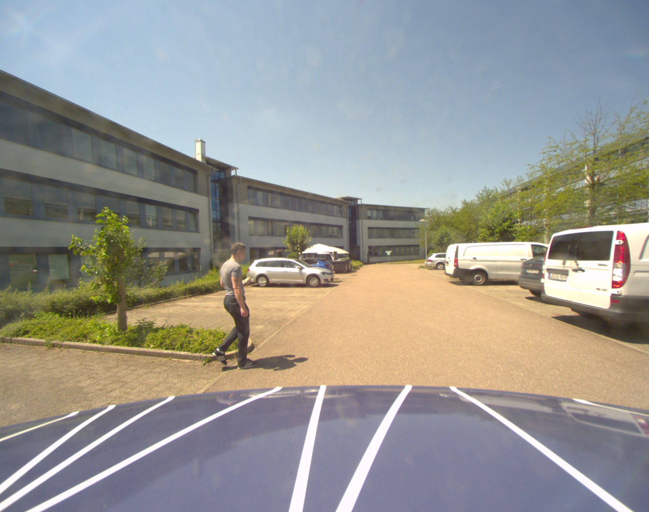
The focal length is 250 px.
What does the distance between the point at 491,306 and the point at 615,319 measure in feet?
11.8

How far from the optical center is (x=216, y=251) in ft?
73.3

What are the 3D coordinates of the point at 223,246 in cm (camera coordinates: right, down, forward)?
(-1005, -88, 2509)

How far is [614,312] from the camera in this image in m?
3.91

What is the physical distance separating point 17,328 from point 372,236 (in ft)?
136

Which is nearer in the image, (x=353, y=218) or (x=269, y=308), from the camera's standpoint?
(x=269, y=308)

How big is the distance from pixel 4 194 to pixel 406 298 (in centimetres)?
1694

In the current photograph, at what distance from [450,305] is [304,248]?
359 inches

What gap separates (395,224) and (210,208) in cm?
3301

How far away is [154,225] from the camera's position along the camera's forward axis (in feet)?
57.2

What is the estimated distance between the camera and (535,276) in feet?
23.4

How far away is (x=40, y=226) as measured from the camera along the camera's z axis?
1139 centimetres

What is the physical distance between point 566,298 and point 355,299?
5.74 metres

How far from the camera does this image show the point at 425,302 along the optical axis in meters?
8.36

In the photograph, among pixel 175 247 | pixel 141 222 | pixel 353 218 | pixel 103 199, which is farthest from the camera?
pixel 353 218

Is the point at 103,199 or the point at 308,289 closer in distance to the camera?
the point at 308,289

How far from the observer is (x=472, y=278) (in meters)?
10.9

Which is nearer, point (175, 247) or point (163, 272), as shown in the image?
point (163, 272)

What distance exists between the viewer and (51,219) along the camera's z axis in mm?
11949

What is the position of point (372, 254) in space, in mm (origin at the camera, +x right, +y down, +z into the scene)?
(9080, -273, 47961)

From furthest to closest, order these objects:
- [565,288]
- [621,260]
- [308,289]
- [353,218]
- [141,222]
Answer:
[353,218]
[141,222]
[308,289]
[565,288]
[621,260]

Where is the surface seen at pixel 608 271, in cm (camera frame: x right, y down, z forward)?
(451, 25, 402)

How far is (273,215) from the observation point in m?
28.6
